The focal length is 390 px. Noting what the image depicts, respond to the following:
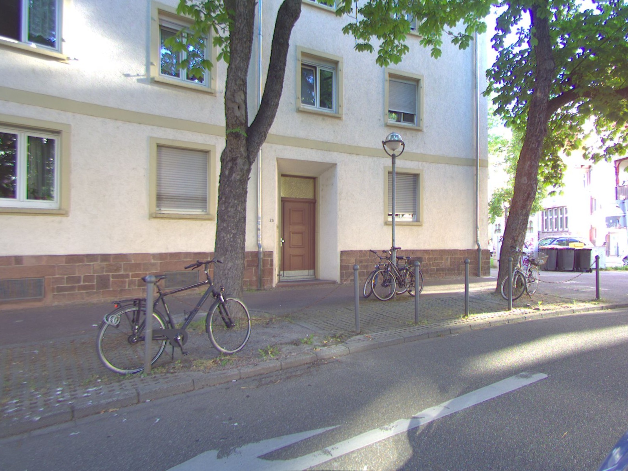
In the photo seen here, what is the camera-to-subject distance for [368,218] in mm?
11874

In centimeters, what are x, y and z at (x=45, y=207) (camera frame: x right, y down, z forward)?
(-521, -52, 784)

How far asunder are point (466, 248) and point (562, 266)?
7.12 m

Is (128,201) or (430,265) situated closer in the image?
(128,201)

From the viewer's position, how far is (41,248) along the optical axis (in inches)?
310

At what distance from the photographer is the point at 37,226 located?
25.7 feet

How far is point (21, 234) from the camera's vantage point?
25.2ft

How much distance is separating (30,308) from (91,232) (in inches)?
67.0

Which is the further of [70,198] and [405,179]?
[405,179]

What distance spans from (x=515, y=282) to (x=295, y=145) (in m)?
6.63

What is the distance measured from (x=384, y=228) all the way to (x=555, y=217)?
39422 mm

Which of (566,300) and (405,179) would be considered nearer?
(566,300)

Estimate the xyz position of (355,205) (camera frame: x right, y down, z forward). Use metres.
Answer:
(1.26, -0.88, 11.69)

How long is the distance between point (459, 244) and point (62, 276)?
11174mm

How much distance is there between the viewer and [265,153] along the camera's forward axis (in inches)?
411

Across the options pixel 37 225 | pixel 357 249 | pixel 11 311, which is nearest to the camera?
pixel 11 311

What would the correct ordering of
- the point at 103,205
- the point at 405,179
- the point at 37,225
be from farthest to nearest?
the point at 405,179 → the point at 103,205 → the point at 37,225

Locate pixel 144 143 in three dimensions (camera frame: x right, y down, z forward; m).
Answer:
(-3.81, -2.00, 8.94)

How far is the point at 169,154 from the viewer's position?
30.7 feet

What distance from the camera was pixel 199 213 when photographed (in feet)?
31.0

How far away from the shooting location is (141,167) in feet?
29.2

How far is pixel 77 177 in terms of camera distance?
27.0 ft

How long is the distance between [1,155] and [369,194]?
31.1 feet
